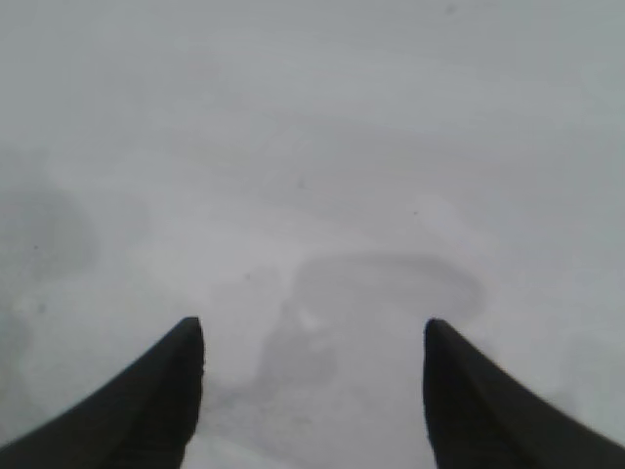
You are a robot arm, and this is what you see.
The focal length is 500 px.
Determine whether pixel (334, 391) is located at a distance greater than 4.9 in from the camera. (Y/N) Y
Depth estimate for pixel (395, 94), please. about 260 mm
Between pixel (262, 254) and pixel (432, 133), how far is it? about 105 mm
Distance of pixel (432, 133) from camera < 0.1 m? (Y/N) N
